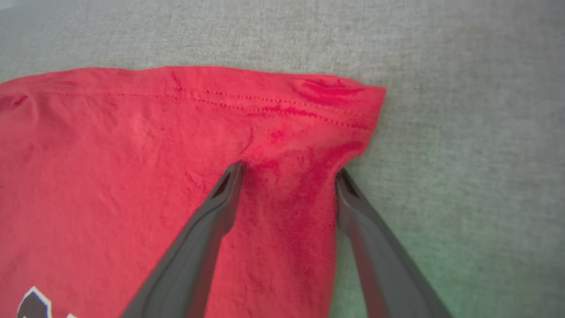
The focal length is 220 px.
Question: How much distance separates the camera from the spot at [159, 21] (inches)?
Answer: About 5.1 inches

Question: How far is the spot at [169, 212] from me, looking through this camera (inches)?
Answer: About 4.3 inches

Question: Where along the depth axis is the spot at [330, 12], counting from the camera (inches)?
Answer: About 4.1 inches

